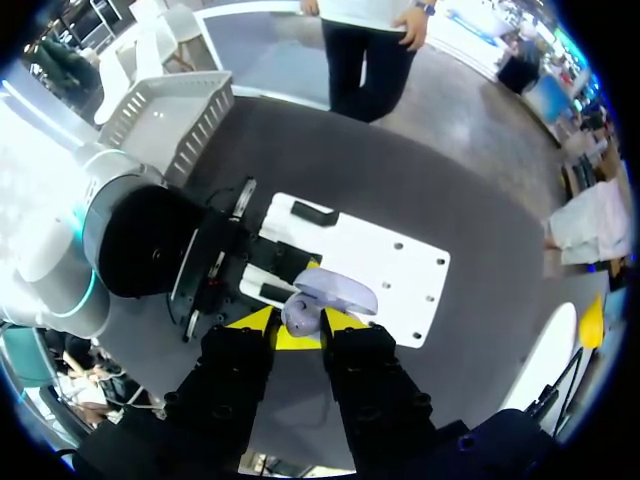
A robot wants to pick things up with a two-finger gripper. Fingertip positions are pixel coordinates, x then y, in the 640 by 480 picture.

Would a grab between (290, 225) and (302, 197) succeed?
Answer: Yes

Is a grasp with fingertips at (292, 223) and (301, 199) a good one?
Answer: Yes

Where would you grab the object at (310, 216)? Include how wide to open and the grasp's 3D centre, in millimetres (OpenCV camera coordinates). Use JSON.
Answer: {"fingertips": [[309, 230], [319, 205]], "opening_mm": 40, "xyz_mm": [10, -22, 298]}

